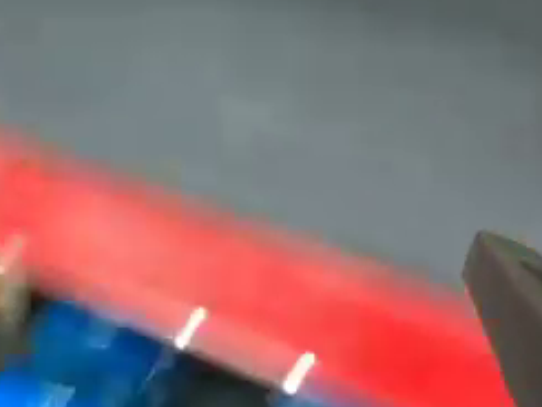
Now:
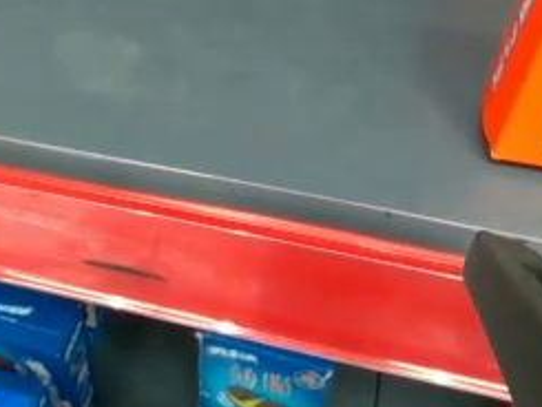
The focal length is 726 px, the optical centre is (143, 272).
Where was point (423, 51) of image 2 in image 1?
out of view
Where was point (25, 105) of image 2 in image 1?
[160, 149]
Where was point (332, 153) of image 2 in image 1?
[455, 239]
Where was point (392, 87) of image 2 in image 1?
[522, 182]
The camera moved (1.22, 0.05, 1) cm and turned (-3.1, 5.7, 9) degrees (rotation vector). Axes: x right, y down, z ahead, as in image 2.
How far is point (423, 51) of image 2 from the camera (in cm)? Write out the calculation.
Same point in image 1: out of view, so can't triangulate
Depth: about 24.5 cm
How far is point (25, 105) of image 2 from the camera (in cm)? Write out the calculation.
Same point in image 1: (160, 149)
Lens distortion: small
Without the rotation = (160, 149) rotated by (3.1, -5.7, -9) degrees = (65, 112)
Parallax in x = 65 - 25 = 40 px
Pixels from centre = 65 - 143 = -78 px
Depth = (focal length * move right - pixels from centre * move ahead) / parallax = (726 * 1.22 - (-78) * 1) / 40 = (885.72 - (-78)) / 40 = 963.72 / 40 = 24.1 cm
